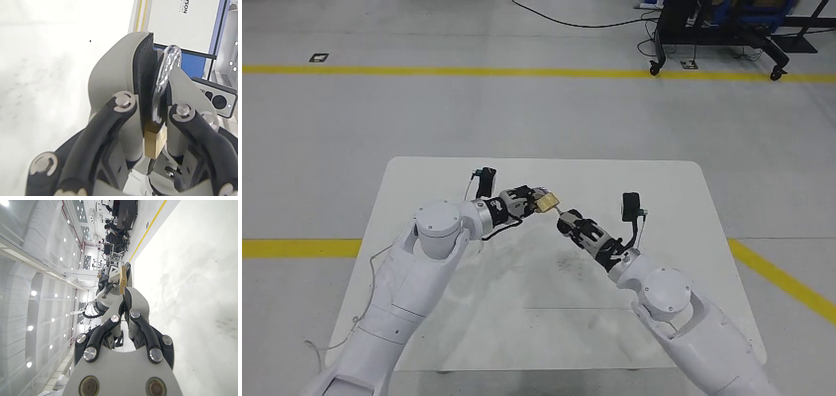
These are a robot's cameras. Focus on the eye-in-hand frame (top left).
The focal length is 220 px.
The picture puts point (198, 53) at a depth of 117.0 in.
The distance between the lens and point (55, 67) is 13.5 in.
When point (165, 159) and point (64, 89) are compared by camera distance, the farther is point (64, 89).
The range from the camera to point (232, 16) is 258.9 in.
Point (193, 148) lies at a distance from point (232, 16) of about 312.7 in.
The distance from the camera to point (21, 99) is 11.8 in.
